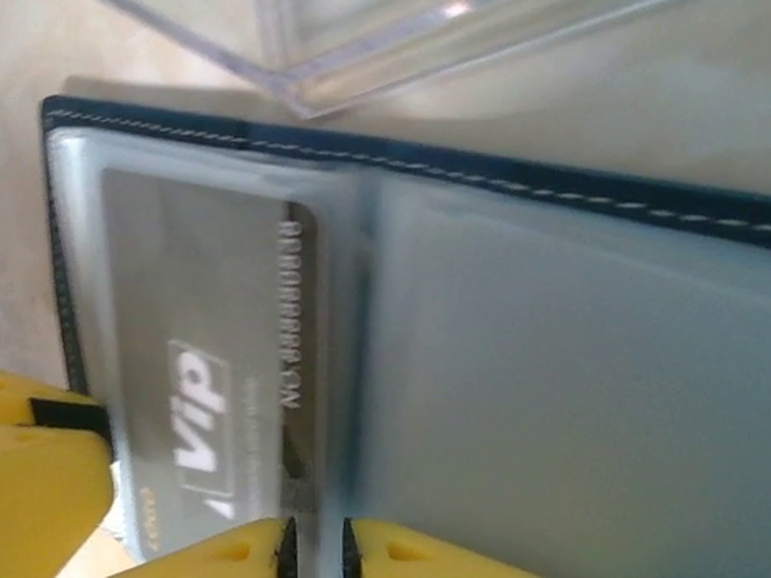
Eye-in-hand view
As the image shows it, is the card holder @ (574,376) left or right of the silvery-grey credit card @ (212,266)?
Right
Judging by the image, which way, down or up, should the card holder @ (574,376) go to reach the silvery-grey credit card @ (212,266)?
Up
Does 4 centimetres of forward motion overshoot the silvery-grey credit card @ (212,266), in terms of where the gripper's fingertips end up?
Yes
